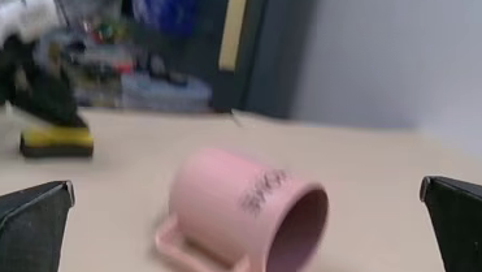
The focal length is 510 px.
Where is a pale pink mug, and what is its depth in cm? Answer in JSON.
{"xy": [238, 208], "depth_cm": 32.1}
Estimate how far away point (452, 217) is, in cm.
9.2
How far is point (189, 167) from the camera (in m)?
0.350
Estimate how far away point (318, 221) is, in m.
0.359
